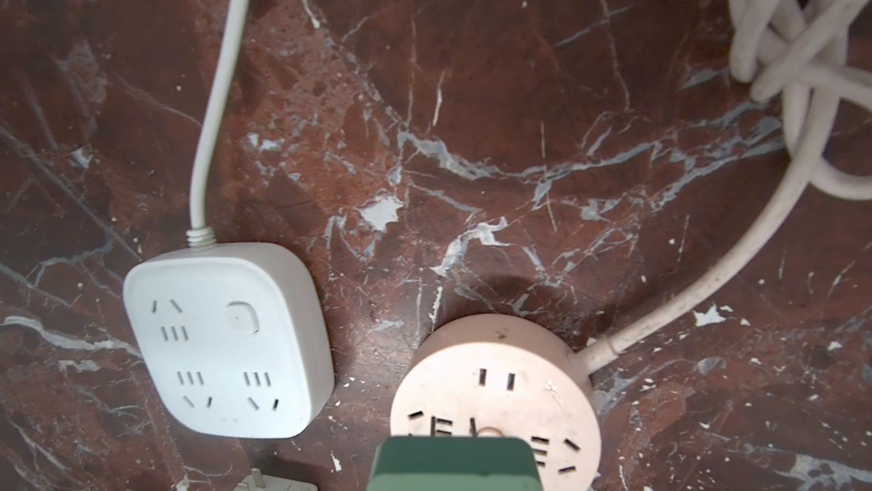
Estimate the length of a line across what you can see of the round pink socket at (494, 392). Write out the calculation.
Actual span ≈ 9.0 cm
Opposite edges: (415, 358), (601, 438)
Span in pixels = √((601 − 415)² + (438 − 358)²) = 202 px
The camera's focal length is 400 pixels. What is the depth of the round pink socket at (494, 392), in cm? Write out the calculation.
Distance = focal length × actual span ÷ span in pixels = 400 × 9.0 ÷ 202 = 17.8 cm
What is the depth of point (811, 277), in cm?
16.6
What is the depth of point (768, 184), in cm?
15.8
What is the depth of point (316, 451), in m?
0.258
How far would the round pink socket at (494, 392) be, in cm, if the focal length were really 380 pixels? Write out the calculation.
Distance = focal length × actual span ÷ span in pixels = 380 × 9.0 ÷ 202 = 16.9 cm
